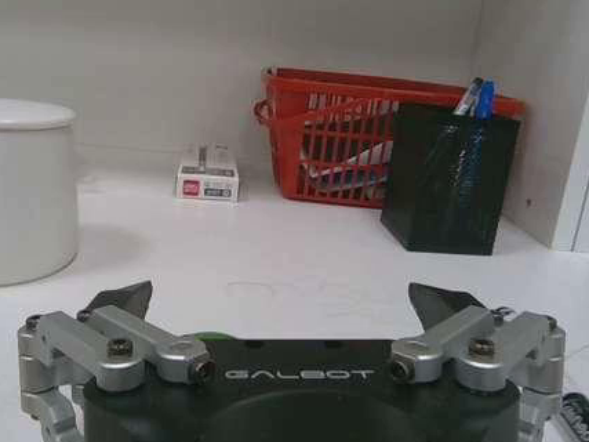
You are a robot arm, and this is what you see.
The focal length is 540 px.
- What's the actual width across the black pen holder, in metres? Just the number.
= 0.090
